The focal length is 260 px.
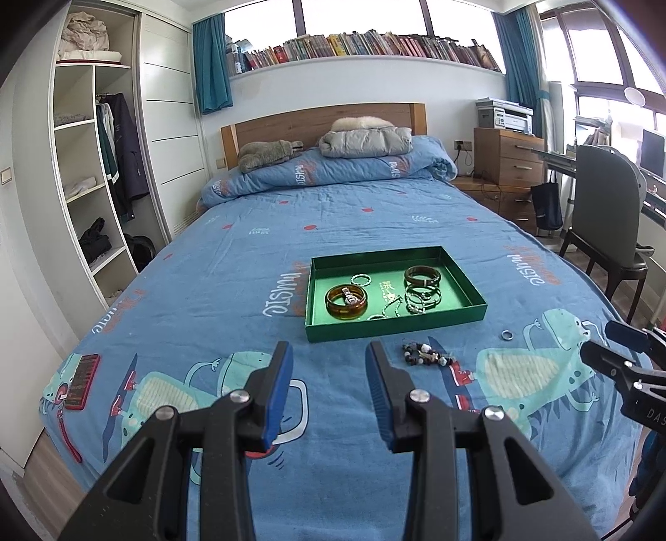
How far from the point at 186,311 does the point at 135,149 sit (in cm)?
127.6

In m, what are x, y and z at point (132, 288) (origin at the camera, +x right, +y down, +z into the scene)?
(-0.645, 0.027, 0.652)

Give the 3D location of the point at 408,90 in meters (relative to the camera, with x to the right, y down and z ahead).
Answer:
(0.600, -1.449, 1.481)

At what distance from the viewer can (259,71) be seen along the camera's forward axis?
4.675 feet

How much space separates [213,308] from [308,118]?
5.479 ft

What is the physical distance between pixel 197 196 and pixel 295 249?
1490 millimetres

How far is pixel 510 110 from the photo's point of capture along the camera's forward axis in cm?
122.7

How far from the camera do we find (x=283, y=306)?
47.5cm

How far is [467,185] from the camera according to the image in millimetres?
1510

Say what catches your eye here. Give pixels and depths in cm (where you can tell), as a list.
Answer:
- small silver ring (507, 335)
- dark bangle (422, 276)
- grey chair (603, 207)
- red phone (82, 382)
- green tray (321, 335): 38.4 cm
- wardrobe (91, 174)

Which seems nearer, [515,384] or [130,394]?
[515,384]

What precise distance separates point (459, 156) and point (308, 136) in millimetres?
1221

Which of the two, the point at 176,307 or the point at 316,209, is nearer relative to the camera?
the point at 176,307

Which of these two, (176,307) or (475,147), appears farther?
(475,147)

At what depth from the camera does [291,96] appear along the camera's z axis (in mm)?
1546

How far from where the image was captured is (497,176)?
146.1 cm

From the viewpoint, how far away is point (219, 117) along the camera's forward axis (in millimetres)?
1612

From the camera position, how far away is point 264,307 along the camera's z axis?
0.479 m
